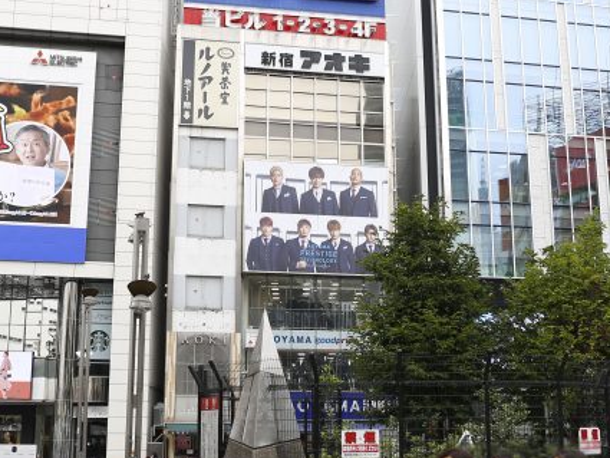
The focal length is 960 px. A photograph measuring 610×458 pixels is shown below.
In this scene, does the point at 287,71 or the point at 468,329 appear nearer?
the point at 468,329

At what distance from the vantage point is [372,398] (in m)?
12.2

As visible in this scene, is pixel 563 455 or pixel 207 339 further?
pixel 207 339

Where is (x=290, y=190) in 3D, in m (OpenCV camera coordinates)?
(-0.72, -1.99, 48.63)

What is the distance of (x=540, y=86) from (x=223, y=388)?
44.5 metres

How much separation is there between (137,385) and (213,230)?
24.1 metres

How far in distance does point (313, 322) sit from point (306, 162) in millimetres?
8150

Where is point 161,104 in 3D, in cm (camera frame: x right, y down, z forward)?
(-798, -697, 5305)

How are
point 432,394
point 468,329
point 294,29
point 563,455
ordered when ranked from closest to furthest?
point 563,455 < point 432,394 < point 468,329 < point 294,29

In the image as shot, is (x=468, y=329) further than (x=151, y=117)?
No

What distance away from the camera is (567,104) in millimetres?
54028

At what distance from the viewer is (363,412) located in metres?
12.1

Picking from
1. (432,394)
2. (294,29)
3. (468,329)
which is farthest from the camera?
(294,29)

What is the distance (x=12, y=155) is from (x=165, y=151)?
382 inches

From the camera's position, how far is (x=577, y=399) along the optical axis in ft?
41.1

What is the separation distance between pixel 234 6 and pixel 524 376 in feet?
139

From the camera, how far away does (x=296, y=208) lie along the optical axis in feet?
159

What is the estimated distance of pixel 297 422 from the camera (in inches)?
494

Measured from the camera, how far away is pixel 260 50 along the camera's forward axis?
167 feet

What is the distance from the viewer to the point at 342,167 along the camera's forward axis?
4932 centimetres

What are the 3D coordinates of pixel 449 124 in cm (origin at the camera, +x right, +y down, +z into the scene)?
(802, -581, 5247)

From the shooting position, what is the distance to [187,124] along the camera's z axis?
1936 inches

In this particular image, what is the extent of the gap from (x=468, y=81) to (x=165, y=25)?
17381 millimetres
